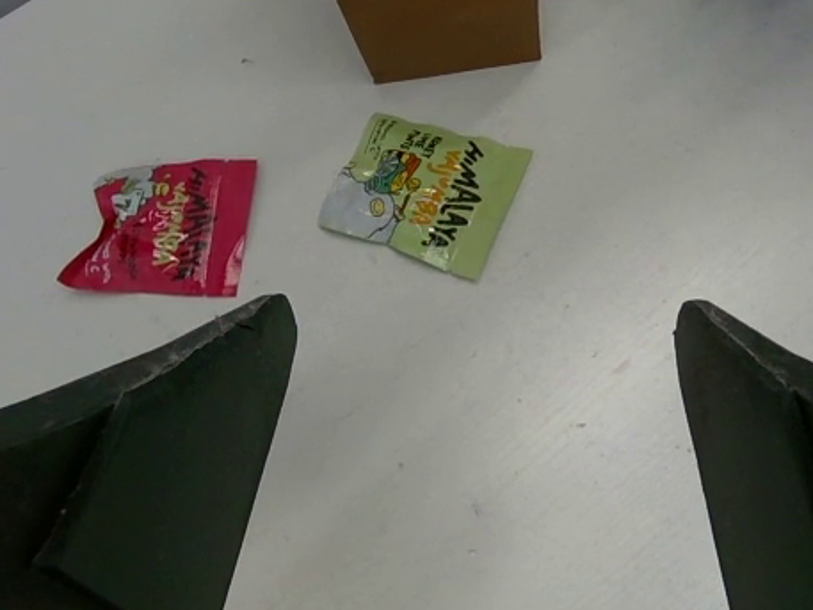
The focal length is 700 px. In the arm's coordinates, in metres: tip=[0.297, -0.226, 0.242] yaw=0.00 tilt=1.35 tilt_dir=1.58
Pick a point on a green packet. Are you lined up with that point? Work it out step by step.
Green packet: at (427, 194)
Where the gripper would land if lowered vertically: (532, 472)
Gap right in the picture ~ -0.059 m
Gap up in the picture ~ 0.154 m
Picture right, in the arm's axes = (cos(yaw), sin(yaw)) = (cos(0.00), sin(0.00)) = (1.000, 0.000)
Picture up, in the arm's axes = (-sin(yaw), cos(yaw)) = (0.000, 1.000)
Move = gap right * picture right + gap up * picture up = -0.059 * (1.000, 0.000) + 0.154 * (0.000, 1.000) = (-0.059, 0.154) m
Target = tip + move = (0.297, -0.226) + (-0.059, 0.154) = (0.238, -0.072) m
Distance to move = sqrt((-0.059)**2 + 0.154**2) = 0.165 m
Lined up (within 0.02 m)? 0.165 >= 0.02, so no
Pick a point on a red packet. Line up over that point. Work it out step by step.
Red packet: at (164, 226)
Where the gripper would land if lowered vertically: (532, 472)
Gap right in the picture ~ -0.219 m
Gap up in the picture ~ 0.141 m
Picture right, in the arm's axes = (cos(yaw), sin(yaw)) = (cos(0.00), sin(0.00)) = (1.000, 0.000)
Picture up, in the arm's axes = (-sin(yaw), cos(yaw)) = (0.000, 1.000)
Move = gap right * picture right + gap up * picture up = -0.219 * (1.000, 0.000) + 0.141 * (0.000, 1.000) = (-0.219, 0.141) m
Target = tip + move = (0.297, -0.226) + (-0.219, 0.141) = (0.078, -0.085) m
Distance to move = sqrt((-0.219)**2 + 0.141**2) = 0.260 m
Lined up already (within 0.02 m)? 0.260 >= 0.02, so no
